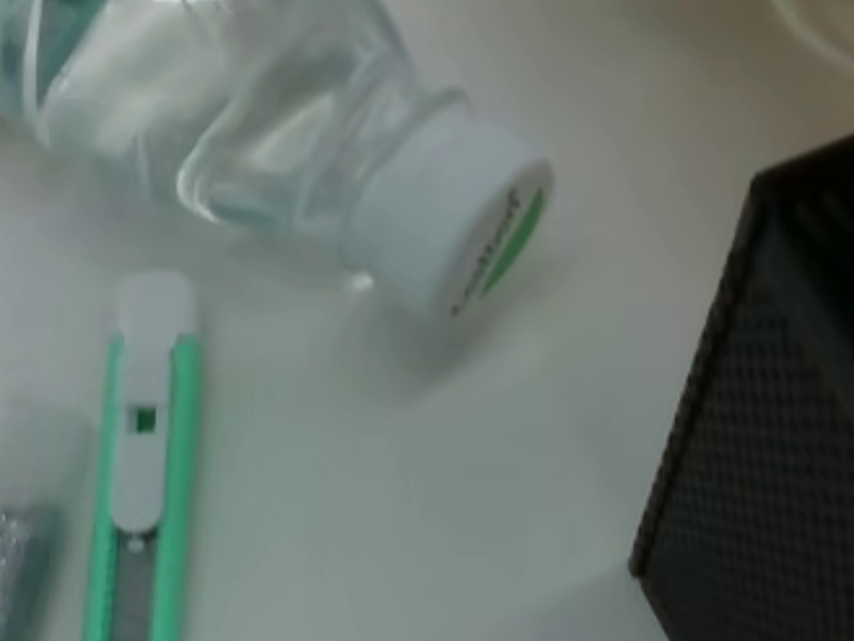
What's the bottle cap @ (445, 216)'s width? Use cm. Return JSON.
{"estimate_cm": 2.7}
Looking at this photo, what's the depth of the bottle cap @ (445, 216)? Use cm. Return JSON.
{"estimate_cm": 23.5}
